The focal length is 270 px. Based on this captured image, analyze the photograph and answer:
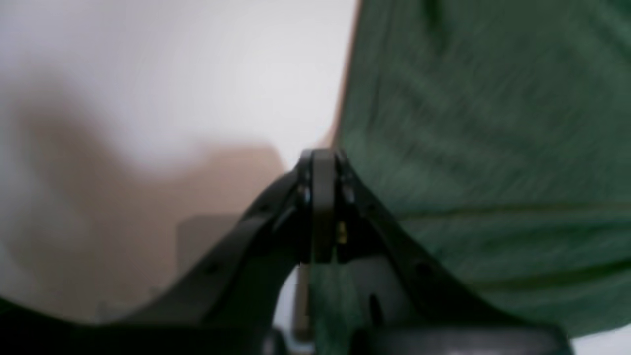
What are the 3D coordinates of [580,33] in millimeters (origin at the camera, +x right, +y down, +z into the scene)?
(130, -74, 132)

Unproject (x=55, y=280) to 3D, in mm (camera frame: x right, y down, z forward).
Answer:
(-172, 65, 171)

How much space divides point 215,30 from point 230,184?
0.281 ft

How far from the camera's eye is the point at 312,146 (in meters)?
0.147

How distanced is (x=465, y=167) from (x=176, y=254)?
17.4cm

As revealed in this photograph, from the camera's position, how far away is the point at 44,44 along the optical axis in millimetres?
158

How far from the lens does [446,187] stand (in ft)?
0.479

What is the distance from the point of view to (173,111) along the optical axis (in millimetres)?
153

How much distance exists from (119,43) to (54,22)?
46 mm

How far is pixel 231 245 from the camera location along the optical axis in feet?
0.224

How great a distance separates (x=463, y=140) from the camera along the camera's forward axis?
0.464 feet

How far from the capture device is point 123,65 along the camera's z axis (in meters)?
0.154

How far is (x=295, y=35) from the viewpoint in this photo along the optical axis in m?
0.142

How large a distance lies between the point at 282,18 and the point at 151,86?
0.275 feet

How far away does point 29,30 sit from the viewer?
15.9 cm

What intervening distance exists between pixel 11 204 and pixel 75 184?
0.170ft

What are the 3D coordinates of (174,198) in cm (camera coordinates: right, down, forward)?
(-8.7, 1.1, 15.8)

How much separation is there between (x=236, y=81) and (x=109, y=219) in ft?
0.380
